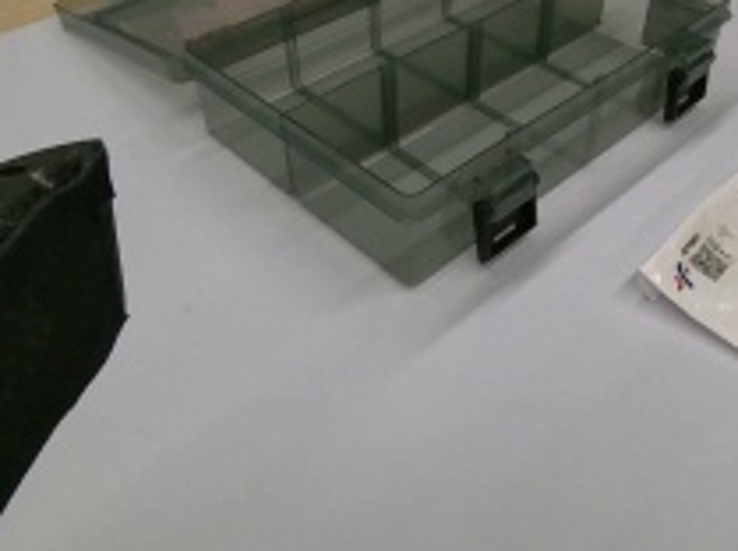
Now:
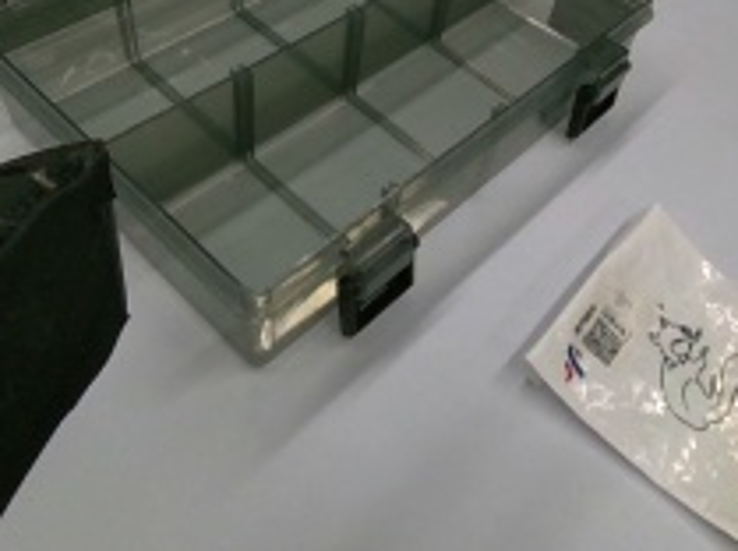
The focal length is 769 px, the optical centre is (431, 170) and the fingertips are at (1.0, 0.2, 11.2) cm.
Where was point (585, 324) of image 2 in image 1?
[691, 248]
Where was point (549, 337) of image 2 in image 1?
[658, 255]
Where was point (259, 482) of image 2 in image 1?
[416, 367]
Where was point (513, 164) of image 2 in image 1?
[618, 144]
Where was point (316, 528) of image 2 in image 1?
[466, 399]
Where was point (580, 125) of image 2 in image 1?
[675, 110]
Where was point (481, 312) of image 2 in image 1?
[599, 248]
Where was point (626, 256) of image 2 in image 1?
[725, 198]
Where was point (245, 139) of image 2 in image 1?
[391, 134]
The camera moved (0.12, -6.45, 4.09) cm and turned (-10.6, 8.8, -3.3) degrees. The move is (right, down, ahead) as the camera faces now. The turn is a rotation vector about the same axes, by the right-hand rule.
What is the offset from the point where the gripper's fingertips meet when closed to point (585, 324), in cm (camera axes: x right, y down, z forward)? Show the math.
Same point in image 1: (691, 248)
Lens distortion: small
Without the rotation = (691, 248) rotated by (10.6, -8.8, 3.3) degrees = (563, 116)
Parallax in y = 116 − 324 = -208 px
Pixels from centre = 116 − 170 = -54 px
Depth = (focal length × move down − pixels from centre × move ahead) / parallax = (769 × (-6.45) − (-54) × 4.09) / (-208) = (-4960.05 − (-220.86)) / (-208) = -4739.19 / (-208) = 22.8 cm
Right of the camera = (x − centre x) × depth / focal length = (585 − 431) × 22.8 / 769 = 4.6 cm
Down from the camera = (y − centre y) × depth / focal length = (324 − 170) × 22.8 / 769 = 4.6 cm
Offset = (right, down, depth) − fingertips = (4.6, 4.6, 22.8) − (1.0, 0.2, 11.2) = (3.6, 4.4, 11.6) cm
Between the fingers? no
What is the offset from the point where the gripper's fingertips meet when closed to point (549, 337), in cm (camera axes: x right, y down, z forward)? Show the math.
Same point in image 1: (658, 255)
Lens distortion: small
Without the rotation = (658, 255) rotated by (10.6, -8.8, 3.3) degrees = (532, 121)
Parallax in y = 121 − 337 = -216 px
Pixels from centre = 121 − 170 = -49 px
Depth = (focal length × move down − pixels from centre × move ahead) / parallax = (769 × (-6.45) − (-49) × 4.09) / (-216) = (-4960.05 − (-200.41)) / (-216) = -4759.64 / (-216) = 22.0 cm
Right of the camera = (x − centre x) × depth / focal length = (549 − 431) × 22.0 / 769 = 3.4 cm
Down from the camera = (y − centre y) × depth / focal length = (337 − 170) × 22.0 / 769 = 4.8 cm
Offset = (right, down, depth) − fingertips = (3.4, 4.8, 22.0) − (1.0, 0.2, 11.2) = (2.4, 4.6, 10.8) cm
Between the fingers? no
